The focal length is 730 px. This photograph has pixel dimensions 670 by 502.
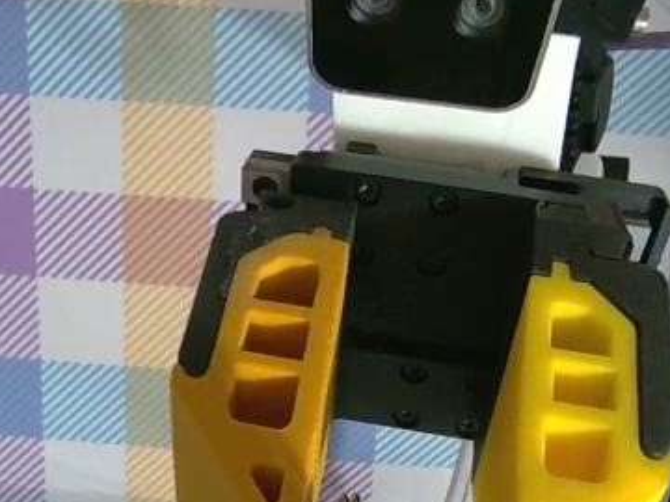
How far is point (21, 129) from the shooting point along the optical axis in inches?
28.08

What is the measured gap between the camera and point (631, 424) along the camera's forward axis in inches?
4.62

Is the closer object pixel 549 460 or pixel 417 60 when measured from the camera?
pixel 549 460

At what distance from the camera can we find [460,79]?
142 millimetres

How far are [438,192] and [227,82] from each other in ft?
1.87

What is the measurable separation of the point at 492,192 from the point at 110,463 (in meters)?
0.71

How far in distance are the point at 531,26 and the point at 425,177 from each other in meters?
0.04

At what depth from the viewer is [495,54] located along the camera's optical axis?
13.6 centimetres

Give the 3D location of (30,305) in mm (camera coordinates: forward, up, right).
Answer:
(744, -56, -309)

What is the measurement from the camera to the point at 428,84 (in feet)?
0.47

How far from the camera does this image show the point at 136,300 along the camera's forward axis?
73.7cm

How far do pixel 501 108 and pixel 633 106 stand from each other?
59.0 centimetres

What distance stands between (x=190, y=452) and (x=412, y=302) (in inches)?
2.74

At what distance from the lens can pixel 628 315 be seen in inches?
5.27

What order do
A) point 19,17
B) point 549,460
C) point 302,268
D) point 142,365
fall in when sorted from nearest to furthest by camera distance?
point 549,460 < point 302,268 < point 19,17 < point 142,365

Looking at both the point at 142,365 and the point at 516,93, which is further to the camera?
the point at 142,365

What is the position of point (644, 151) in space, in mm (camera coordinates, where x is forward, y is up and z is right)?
(681, 92, 288)

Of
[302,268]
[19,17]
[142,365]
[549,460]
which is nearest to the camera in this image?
[549,460]

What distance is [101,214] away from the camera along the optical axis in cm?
72.5

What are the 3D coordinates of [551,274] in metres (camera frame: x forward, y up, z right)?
(0.139, -0.005, 0.042)

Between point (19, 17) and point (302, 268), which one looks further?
point (19, 17)

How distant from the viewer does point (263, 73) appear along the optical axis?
691 mm
